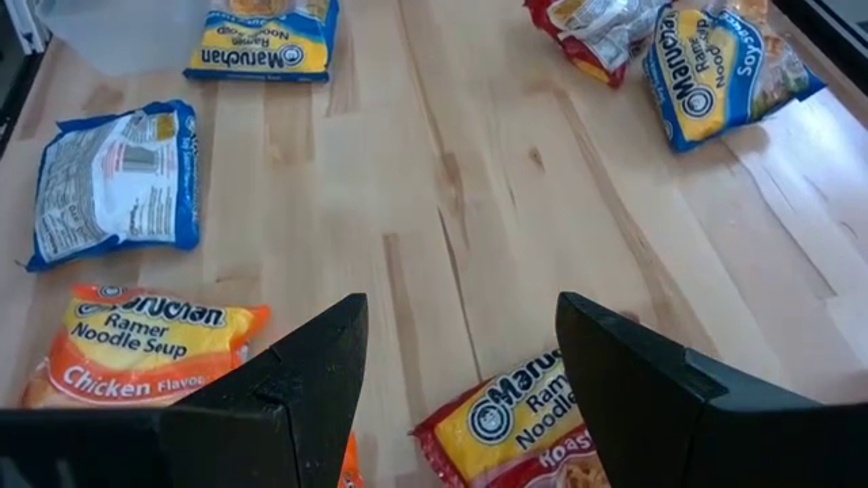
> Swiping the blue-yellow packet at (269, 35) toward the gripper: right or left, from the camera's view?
right
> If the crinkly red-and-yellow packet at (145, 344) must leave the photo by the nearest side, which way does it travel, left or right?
left
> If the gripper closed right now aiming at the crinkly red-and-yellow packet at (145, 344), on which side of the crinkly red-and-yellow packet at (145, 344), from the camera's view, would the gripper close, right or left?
right
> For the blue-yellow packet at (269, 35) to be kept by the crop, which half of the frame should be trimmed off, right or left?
right
